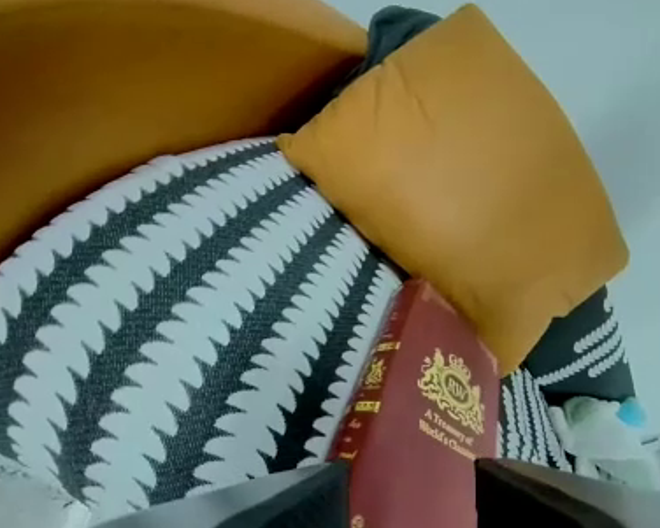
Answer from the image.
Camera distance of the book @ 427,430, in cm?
Looks like 16.6cm.
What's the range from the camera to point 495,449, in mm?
That's 187mm.
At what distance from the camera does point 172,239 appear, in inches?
Roughly 8.2in.
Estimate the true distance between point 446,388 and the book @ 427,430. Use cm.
Roughly 5.2cm in a straight line.
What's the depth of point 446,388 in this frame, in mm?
204mm or so.
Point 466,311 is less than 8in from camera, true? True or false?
False
